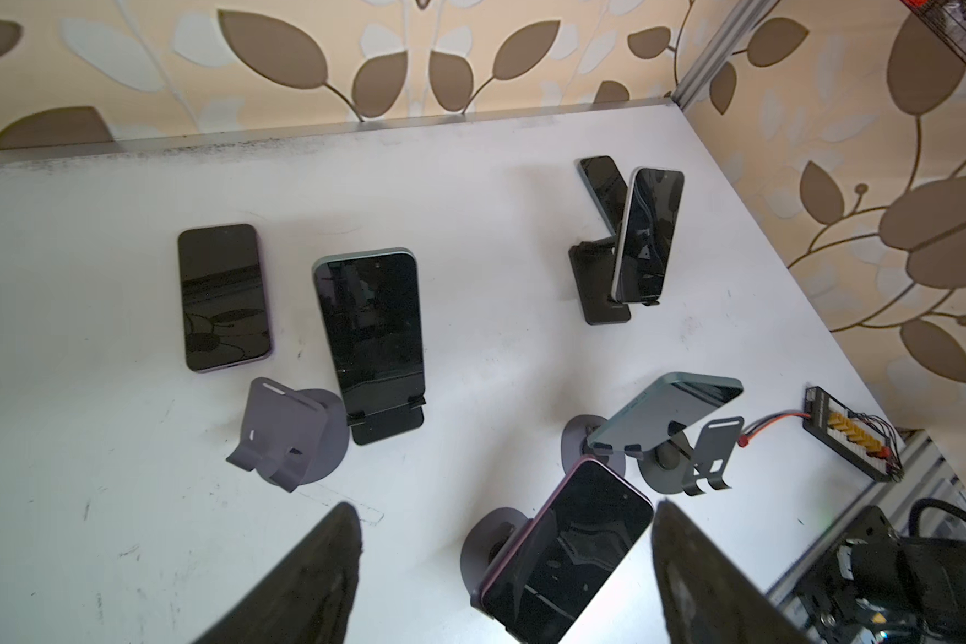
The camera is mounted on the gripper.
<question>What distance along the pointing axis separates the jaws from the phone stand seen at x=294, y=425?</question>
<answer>0.146 m.</answer>
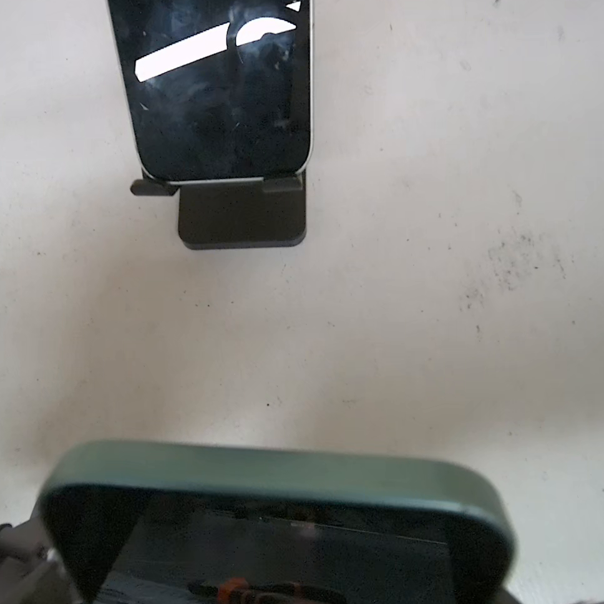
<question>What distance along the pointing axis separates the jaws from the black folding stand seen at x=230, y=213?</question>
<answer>0.181 m.</answer>
